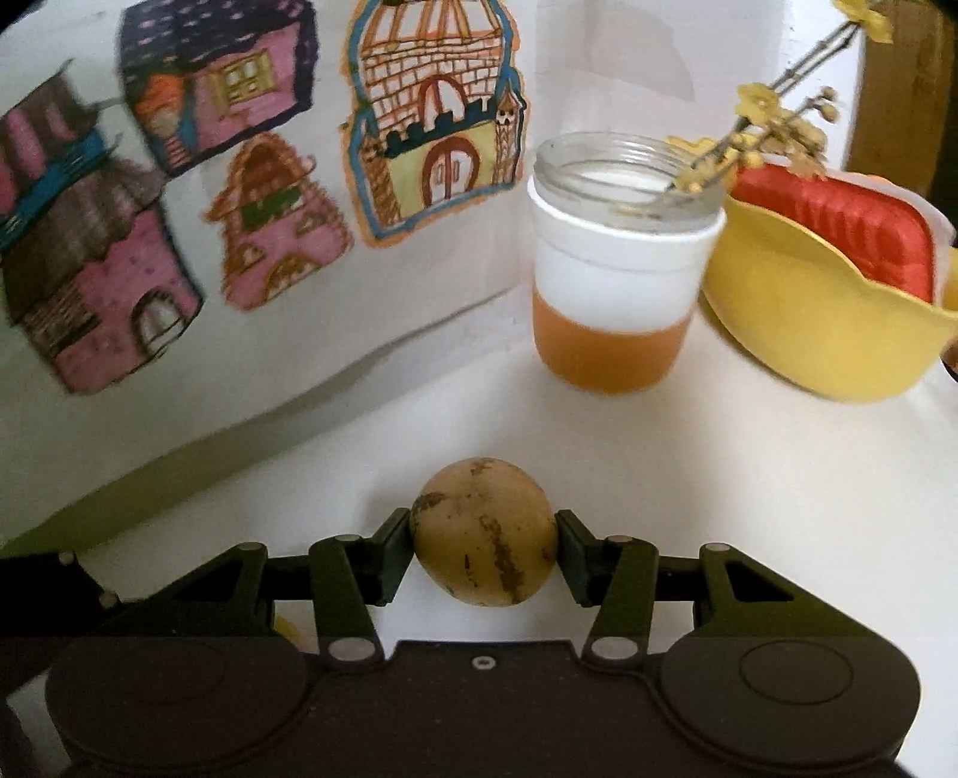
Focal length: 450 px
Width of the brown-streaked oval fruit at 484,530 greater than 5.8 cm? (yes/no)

no

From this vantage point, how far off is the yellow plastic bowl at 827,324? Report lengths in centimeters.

15.1 cm

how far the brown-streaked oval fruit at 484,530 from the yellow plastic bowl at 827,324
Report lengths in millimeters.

170 mm

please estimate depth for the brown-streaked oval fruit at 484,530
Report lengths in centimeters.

11.7 cm

